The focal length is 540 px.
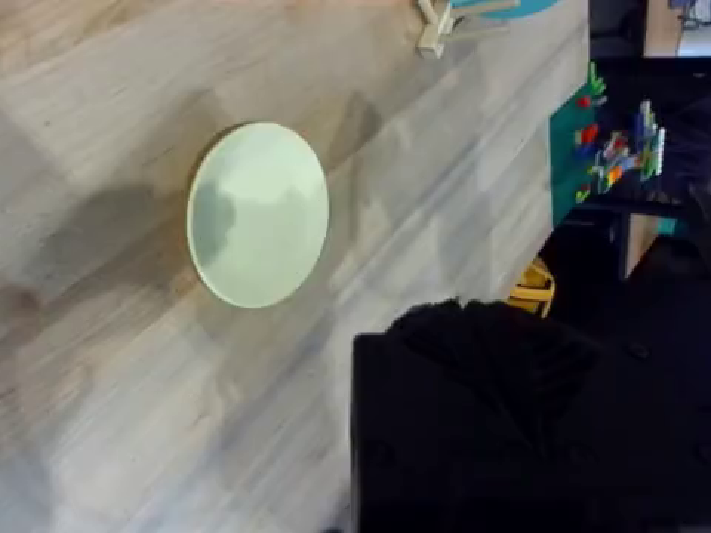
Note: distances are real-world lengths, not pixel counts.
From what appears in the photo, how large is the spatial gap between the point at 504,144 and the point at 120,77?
442mm

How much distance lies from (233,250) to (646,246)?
2.094 m

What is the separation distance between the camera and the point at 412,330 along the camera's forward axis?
0.550ft

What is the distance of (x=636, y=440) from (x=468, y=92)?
444mm

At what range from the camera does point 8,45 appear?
218 millimetres

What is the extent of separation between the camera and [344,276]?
1.375 ft

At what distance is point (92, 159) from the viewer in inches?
9.97

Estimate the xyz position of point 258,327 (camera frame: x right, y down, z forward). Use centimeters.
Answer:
(-6.5, 4.1, 35.7)

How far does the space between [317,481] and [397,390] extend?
1.095 ft

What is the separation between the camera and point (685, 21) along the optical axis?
1.925 meters

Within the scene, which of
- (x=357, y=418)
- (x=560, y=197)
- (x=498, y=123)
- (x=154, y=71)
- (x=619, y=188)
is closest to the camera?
(x=357, y=418)

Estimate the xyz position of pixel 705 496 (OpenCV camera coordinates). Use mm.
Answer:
(69, 45, 108)

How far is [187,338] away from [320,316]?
0.383 ft

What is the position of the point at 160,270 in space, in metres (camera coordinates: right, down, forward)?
(-0.107, 0.002, 0.292)

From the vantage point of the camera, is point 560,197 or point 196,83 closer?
point 196,83

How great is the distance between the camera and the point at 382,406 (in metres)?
0.138

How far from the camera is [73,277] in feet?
0.837

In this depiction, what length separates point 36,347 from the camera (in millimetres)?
248

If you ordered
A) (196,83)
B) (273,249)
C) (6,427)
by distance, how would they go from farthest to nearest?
(273,249), (196,83), (6,427)

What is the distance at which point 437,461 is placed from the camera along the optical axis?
123 mm

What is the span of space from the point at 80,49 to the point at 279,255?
16.1 centimetres

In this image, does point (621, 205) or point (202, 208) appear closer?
point (202, 208)

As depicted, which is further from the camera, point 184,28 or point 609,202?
point 609,202
